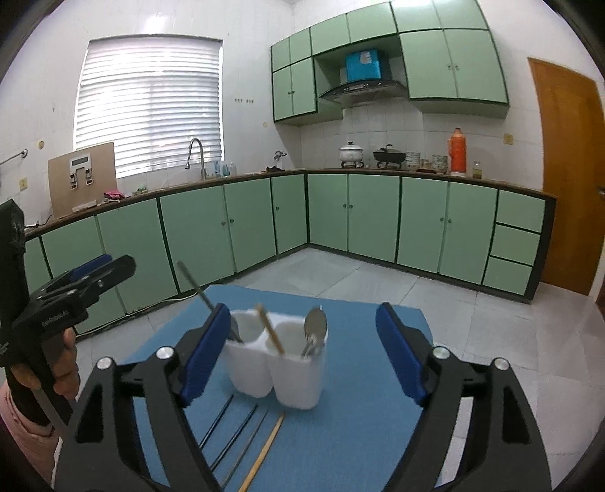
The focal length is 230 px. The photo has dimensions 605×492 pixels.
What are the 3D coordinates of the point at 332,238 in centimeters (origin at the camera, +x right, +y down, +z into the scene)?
(25.9, -9.6, 213.6)

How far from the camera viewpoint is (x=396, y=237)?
5.519 feet

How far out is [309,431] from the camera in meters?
0.243

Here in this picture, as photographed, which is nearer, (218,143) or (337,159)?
(218,143)

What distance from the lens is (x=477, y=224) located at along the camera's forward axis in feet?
3.964

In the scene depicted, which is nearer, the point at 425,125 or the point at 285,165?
the point at 425,125

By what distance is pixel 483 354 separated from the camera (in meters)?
0.806

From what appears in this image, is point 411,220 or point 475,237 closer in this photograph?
point 475,237

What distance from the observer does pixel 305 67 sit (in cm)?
178.6

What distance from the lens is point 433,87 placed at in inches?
45.52

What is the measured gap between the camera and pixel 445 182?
1.288m

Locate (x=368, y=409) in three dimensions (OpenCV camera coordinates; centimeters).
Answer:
(9.3, 23.3, 26.9)

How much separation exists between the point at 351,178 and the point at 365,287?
87.1cm

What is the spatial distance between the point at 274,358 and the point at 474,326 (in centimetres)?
129.7

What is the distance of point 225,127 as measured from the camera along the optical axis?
6.366 feet

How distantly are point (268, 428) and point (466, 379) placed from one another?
294 millimetres

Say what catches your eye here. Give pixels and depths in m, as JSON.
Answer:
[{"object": "white two-compartment holder", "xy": [280, 373], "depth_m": 0.256}]

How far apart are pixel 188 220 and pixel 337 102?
1782 mm
